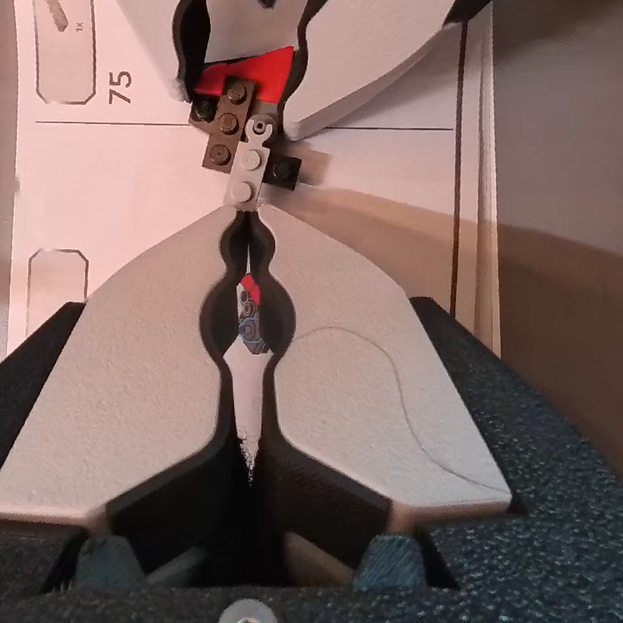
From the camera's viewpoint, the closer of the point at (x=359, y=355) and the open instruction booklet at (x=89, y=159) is the point at (x=359, y=355).
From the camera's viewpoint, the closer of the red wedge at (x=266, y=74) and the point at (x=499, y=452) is the point at (x=499, y=452).
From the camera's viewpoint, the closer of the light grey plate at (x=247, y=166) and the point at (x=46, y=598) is the point at (x=46, y=598).
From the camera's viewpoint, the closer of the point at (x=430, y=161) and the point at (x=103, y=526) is the point at (x=103, y=526).
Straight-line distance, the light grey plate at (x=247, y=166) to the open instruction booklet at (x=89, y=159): 49 mm.
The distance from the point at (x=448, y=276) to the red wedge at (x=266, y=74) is 71 mm.
